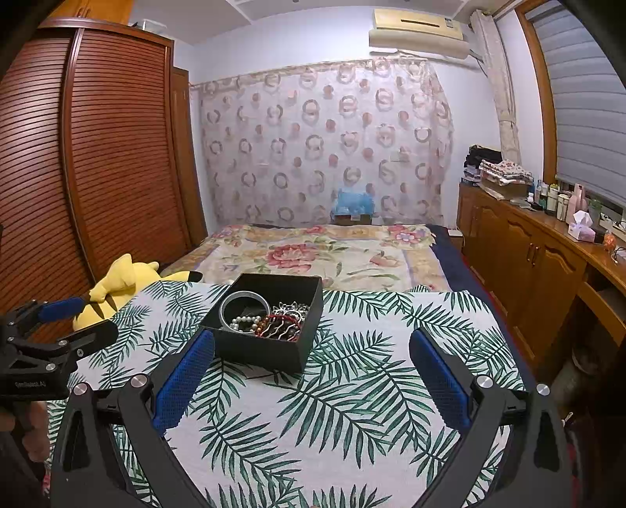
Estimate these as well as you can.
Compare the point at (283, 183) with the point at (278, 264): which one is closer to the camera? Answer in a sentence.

That would be the point at (278, 264).

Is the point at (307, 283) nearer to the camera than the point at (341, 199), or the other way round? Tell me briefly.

Going with the point at (307, 283).

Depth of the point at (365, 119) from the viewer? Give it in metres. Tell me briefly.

Estimated at 1.74 m.

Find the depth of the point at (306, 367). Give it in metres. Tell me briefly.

Approximately 0.27 m.

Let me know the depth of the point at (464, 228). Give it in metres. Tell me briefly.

Approximately 1.80 m.

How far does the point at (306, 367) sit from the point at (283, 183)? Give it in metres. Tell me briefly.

approx 2.03 m

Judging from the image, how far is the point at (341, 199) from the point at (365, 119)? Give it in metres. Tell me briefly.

0.75 m

